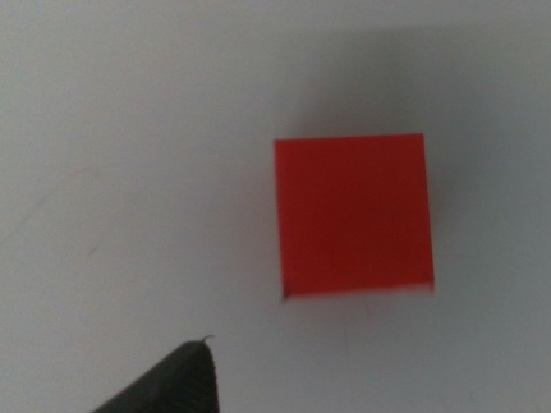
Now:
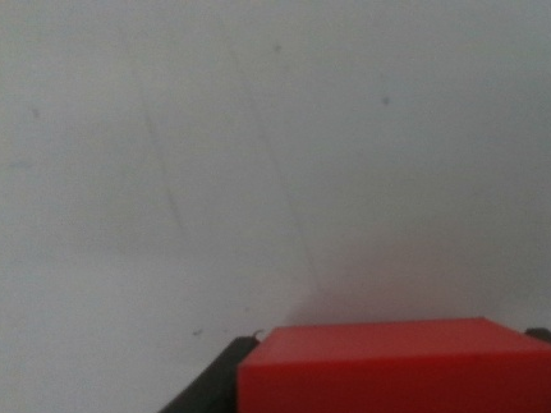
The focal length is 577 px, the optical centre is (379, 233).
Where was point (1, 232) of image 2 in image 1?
out of view
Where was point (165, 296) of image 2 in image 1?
out of view
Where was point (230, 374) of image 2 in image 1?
on the gripper
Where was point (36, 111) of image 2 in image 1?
out of view
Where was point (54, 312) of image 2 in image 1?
out of view
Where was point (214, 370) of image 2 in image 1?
on the gripper
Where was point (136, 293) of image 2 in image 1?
out of view
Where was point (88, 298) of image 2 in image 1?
out of view
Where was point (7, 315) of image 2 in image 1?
out of view
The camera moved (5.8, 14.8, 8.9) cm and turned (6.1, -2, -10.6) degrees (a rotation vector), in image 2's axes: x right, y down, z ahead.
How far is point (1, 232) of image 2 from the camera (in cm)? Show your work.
Match in image 1: out of view, so can't triangulate
Depth by eye ≈ 13.0 cm
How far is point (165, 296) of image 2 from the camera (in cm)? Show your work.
Match in image 1: out of view, so can't triangulate
Depth by eye ≈ 13.3 cm
